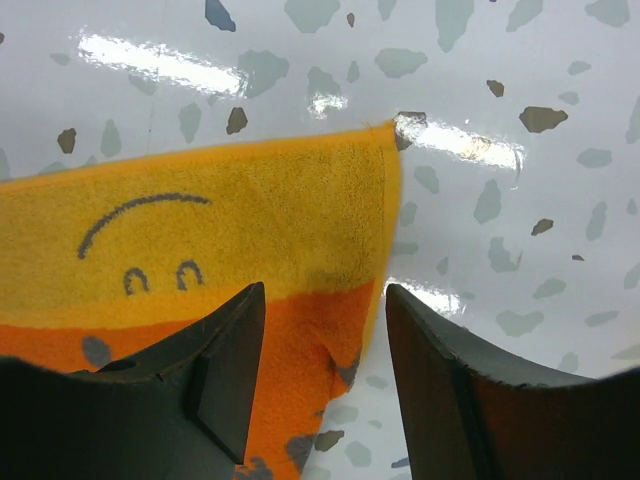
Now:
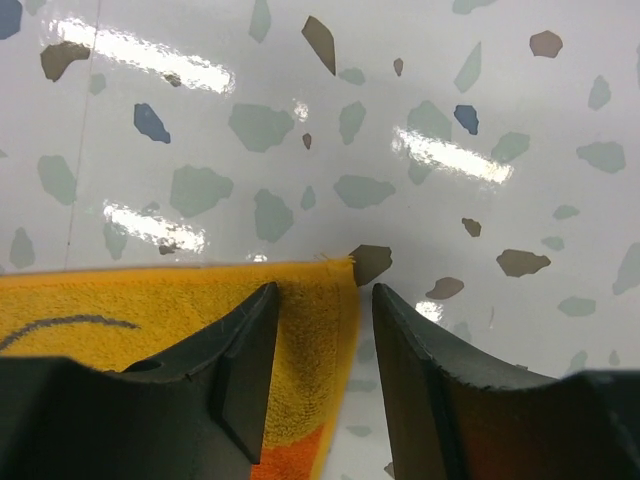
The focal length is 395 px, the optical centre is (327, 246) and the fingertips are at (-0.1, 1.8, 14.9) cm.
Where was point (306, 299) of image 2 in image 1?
[355, 161]
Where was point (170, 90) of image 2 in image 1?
out of view
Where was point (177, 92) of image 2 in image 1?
out of view
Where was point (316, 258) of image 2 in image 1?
[362, 125]
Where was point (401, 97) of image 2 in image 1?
out of view
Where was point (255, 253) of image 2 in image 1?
[309, 123]
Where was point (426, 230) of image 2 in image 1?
[456, 94]
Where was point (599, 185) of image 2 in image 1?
[607, 39]
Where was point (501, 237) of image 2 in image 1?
[522, 96]
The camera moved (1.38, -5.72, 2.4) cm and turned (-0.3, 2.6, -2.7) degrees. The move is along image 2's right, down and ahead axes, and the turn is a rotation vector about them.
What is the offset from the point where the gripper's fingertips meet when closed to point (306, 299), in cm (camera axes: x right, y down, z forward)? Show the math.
Match in image 1: (355, 161)
Lens distortion: small
With the camera's turn undone = (355, 161) rotated by (0.3, -2.6, 2.7) degrees = (341, 160)
Disparity in y = 160 - 299 = -139 px
Pixels from centre = 160 - 246 = -86 px
Depth = (focal length · move down - pixels from centre · move ahead) / disparity = (395 · (-5.72) - (-86) · 2.4) / (-139) = (-2259.4 - (-206.4)) / (-139) = -2053 / (-139) = 14.8 cm
Right of the camera = (x - centre x) · depth / focal length = (306 - 327) · 14.8 / 395 = -0.8 cm
Down from the camera = (y - centre y) · depth / focal length = (299 - 246) · 14.8 / 395 = 2.0 cm
Offset = (right, down, depth) - fingertips = (-0.8, 2.0, 14.8) - (-0.1, 1.8, 14.9) = (-0.7, 0.2, -0.1) cm
Is that point where the fingertips would close? yes
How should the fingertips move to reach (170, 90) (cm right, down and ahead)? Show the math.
Match in image 1: out of view, so can't triangulate
Estimated depth ≈ 13.3 cm
Right of the camera = (x - centre x) · depth / focal length = (170 - 327) · 13.3 / 395 = -5.3 cm
Down from the camera = (y - centre y) · depth / focal length = (90 - 246) · 13.3 / 395 = -5.3 cm
Offset = (right, down, depth) - fingertips = (-5.3, -5.3, 13.3) - (-0.1, 1.8, 14.9) = (-5.2, -7.1, -1.6) cm
Is that point where the fingertips would close? no
